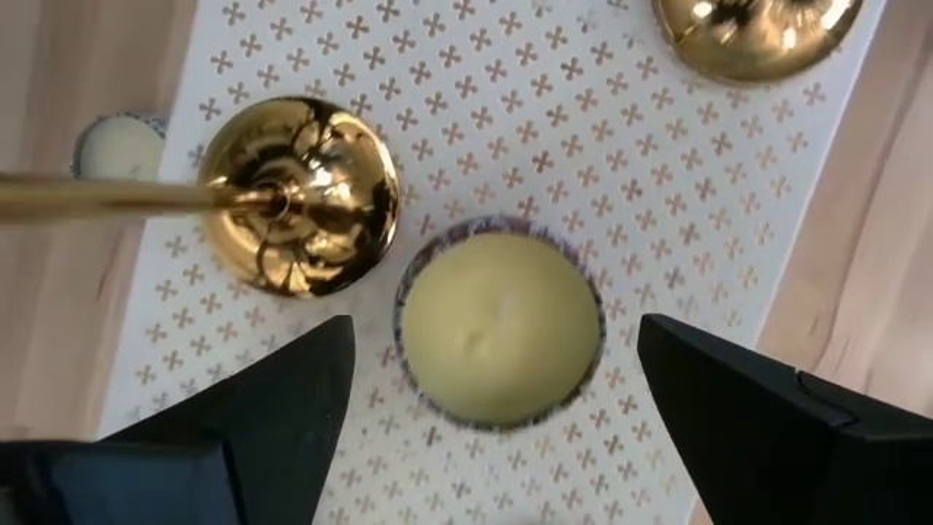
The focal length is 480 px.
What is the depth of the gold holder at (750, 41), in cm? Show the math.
True size: about 5.4 cm
Opposite edges: (669, 41), (840, 41)
Size in pixels = 840 - 669 = 171 px
Distance from the camera = focal length * true size / size in pixels = 480 * 5.4 / 171 = 15.2 cm
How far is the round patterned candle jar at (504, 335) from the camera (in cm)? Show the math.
True size: about 6.0 cm
Opposite edges: (444, 234), (550, 413)
Size in pixels = sqrt((550 - 444)^2 + (413 - 234)^2) = 208 px
Distance from the camera = focal length * true size / size in pixels = 480 * 6.0 / 208 = 13.8 cm
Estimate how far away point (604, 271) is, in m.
0.16
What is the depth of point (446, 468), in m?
0.17
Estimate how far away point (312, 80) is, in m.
0.16
